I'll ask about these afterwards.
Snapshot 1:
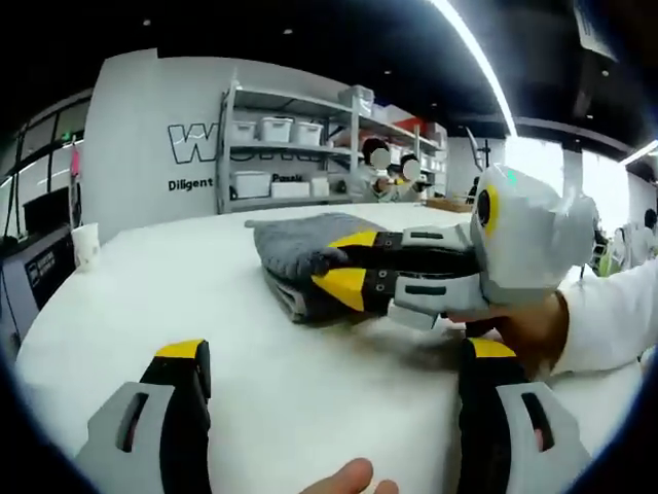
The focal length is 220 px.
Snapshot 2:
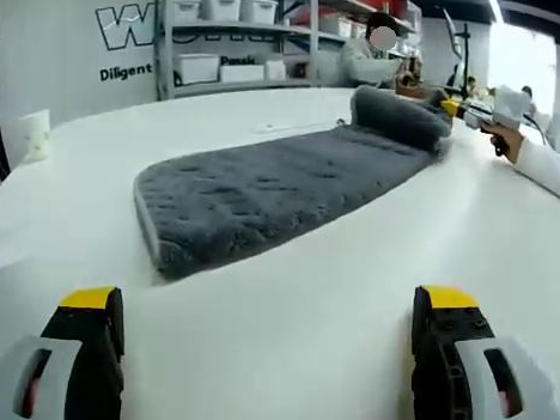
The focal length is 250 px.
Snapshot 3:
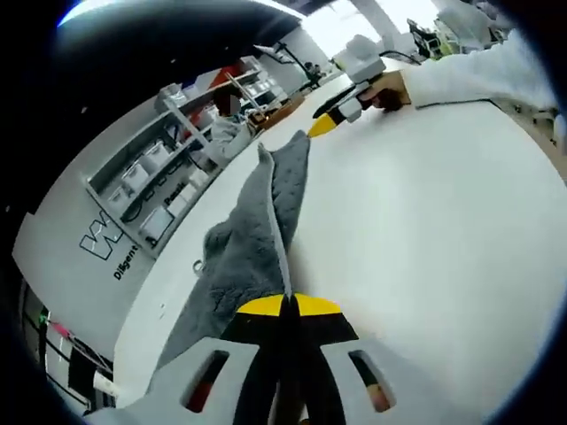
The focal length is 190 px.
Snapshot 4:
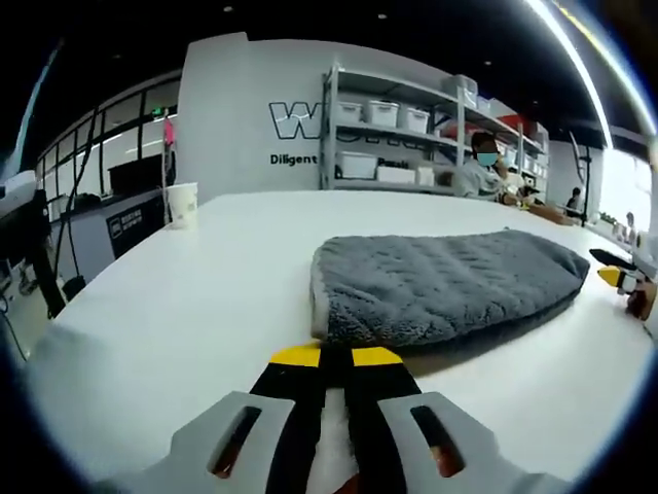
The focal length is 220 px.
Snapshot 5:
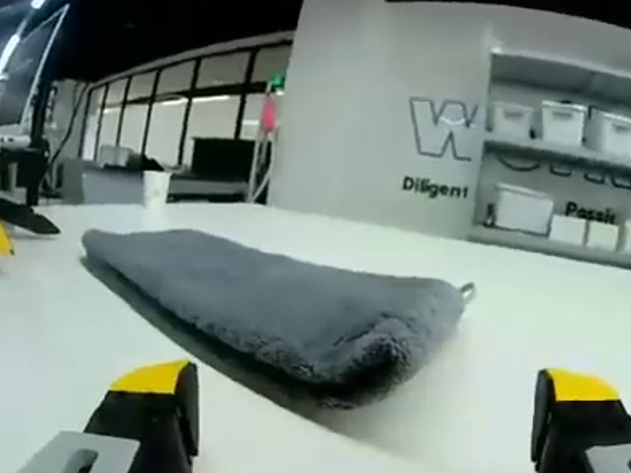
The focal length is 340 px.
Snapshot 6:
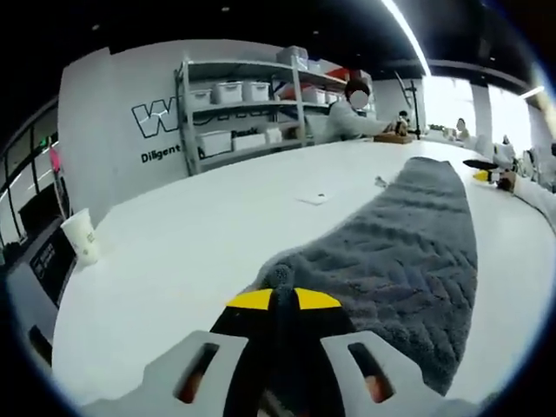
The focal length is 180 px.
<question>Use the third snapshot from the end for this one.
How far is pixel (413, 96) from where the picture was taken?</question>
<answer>about 2.03 m</answer>
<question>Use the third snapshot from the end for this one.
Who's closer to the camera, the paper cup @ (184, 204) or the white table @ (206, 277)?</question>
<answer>the white table</answer>
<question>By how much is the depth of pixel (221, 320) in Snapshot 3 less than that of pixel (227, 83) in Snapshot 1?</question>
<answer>1.69 m</answer>
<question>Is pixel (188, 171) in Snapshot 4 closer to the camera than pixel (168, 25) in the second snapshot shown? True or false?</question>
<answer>false</answer>
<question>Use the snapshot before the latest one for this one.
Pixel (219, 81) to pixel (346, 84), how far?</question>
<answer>about 2.20 m</answer>
